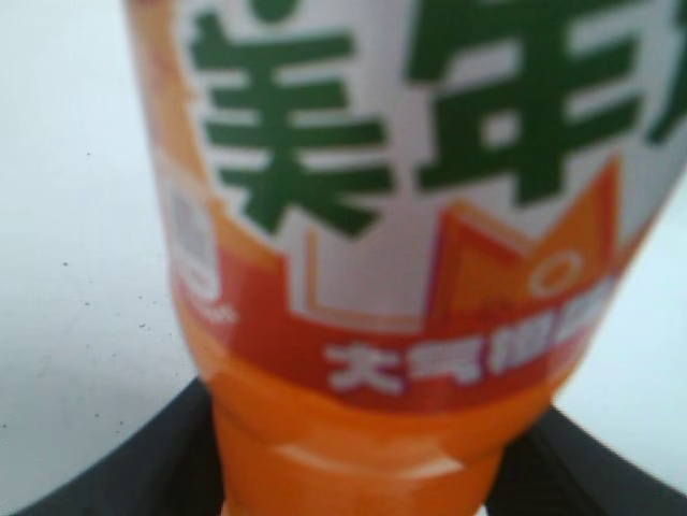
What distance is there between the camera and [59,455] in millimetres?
170

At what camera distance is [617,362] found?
0.672ft

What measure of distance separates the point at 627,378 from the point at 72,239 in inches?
8.93

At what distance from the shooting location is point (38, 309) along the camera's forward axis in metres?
0.20

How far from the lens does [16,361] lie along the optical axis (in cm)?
18.9

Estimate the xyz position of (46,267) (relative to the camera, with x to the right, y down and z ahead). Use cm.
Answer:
(-11.9, 1.1, 21.3)

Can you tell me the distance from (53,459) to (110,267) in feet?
0.24

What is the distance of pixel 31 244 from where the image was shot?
0.22 meters

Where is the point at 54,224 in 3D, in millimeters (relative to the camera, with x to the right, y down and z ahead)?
(-121, -7, 223)

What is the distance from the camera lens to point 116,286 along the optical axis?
0.680 feet

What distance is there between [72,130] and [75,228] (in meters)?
0.05

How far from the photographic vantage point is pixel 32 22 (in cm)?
24.7

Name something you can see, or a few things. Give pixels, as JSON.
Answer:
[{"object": "label", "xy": [408, 215]}]

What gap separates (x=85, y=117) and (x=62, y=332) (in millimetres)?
98

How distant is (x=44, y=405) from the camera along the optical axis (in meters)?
0.18
